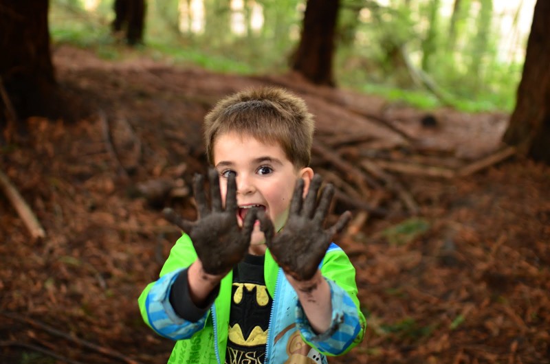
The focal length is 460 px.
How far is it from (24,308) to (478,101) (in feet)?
46.2

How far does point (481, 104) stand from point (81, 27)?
11215 millimetres

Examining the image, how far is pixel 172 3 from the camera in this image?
774 inches

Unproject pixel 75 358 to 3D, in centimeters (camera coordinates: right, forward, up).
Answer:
(-121, 277, -107)

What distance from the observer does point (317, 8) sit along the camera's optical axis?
9938 mm

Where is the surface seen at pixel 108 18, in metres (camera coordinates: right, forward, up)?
(-4.98, 13.65, 4.89)

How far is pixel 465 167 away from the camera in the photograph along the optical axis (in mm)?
6027

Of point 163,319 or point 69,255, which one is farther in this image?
point 69,255

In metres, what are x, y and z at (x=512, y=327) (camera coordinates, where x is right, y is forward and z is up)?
(1.73, 3.34, -1.07)

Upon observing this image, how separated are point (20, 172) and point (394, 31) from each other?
32.9ft

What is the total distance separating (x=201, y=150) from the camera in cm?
534

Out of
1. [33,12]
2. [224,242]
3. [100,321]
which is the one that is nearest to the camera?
[224,242]

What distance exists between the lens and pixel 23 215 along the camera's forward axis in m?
3.81

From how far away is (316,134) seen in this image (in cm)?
673

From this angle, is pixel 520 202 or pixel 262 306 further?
pixel 520 202

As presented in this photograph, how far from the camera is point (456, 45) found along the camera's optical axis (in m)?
19.0

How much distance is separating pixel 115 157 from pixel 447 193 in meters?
3.86

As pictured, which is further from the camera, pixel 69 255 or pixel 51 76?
pixel 51 76

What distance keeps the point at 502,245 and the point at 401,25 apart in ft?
28.1

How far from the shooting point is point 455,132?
8305 mm

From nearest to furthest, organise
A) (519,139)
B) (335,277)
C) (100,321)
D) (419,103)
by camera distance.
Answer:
(335,277)
(100,321)
(519,139)
(419,103)

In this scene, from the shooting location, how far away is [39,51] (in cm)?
460

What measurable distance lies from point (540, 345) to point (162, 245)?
304 centimetres
